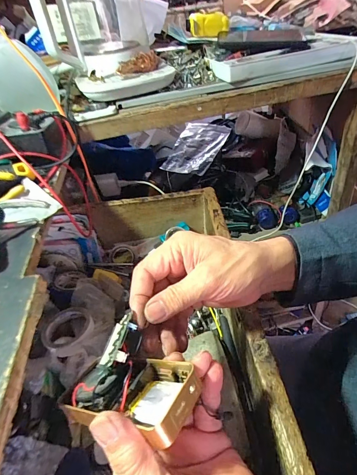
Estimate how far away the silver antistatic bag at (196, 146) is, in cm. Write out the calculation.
Opposite edges: (161, 169), (231, 128)
Actual size ~ 23.7 cm
Size in pixels = sqrt((231 - 161)**2 + (169 - 128)**2) = 81 px
Focal length ~ 300 px
Depth = focal length * actual size / size in pixels = 300 * 23.7 / 81 = 87.8 cm
